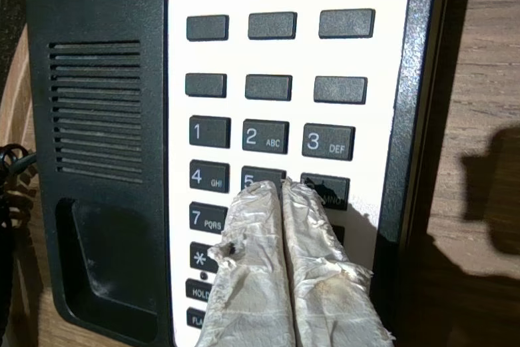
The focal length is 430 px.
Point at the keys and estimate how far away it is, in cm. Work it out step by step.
Pixel: (265, 136)
Endpoints: (242, 134), (287, 138)
Size in pixels = sqrt((287 - 242)^2 + (138 - 134)^2) = 45 px
Real size: about 1.5 cm
Depth = focal length * real size / size in pixels = 430 * 1.5 / 45 = 14.3 cm
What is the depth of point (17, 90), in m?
0.232
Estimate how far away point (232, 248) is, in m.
0.100
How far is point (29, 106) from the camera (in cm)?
24.0
